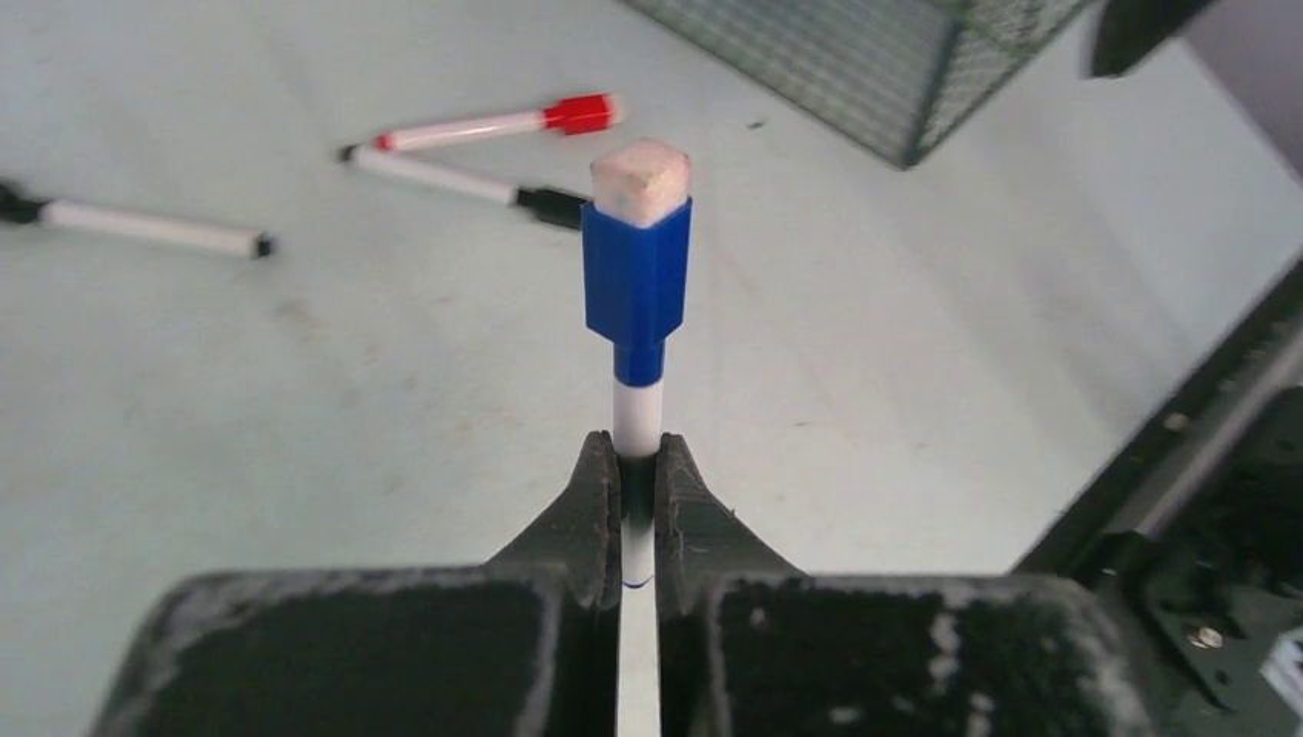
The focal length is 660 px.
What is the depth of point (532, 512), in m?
0.257
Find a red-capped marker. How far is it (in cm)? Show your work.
Position in the image: (586, 114)
Edge pixels: (375, 146), (623, 108)
Apparent span = √((623 − 375)² + (146 − 108)²) = 251 px
Physical span ≈ 11.3 cm
Distance from the camera = focal length × physical span ÷ apparent span = 660 × 11.3 ÷ 251 = 29.7 cm
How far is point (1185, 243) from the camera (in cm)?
41.2
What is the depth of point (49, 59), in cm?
25.6
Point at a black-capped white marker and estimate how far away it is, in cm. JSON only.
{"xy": [25, 211], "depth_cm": 23.1}
